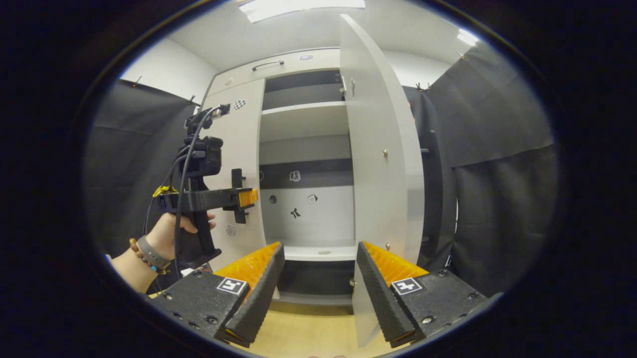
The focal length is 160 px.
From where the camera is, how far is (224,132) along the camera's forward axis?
379mm

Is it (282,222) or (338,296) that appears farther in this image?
(282,222)

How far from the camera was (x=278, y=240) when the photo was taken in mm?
613

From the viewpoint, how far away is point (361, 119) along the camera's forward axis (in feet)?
0.71

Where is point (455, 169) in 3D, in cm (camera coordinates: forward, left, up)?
(71.8, -84.4, 9.6)

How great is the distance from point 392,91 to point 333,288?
65.4 cm

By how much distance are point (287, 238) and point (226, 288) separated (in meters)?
0.63

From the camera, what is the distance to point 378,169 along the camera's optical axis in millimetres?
161

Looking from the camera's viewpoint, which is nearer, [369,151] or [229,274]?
[229,274]

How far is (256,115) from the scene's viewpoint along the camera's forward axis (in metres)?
0.37

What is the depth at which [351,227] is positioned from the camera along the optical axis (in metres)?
0.61

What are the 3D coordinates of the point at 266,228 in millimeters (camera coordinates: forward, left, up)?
(655, 236, -230)

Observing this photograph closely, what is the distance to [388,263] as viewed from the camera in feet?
0.32

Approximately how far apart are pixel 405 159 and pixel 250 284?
135mm

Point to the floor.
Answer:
(308, 328)

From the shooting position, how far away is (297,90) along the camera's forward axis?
1.556 ft
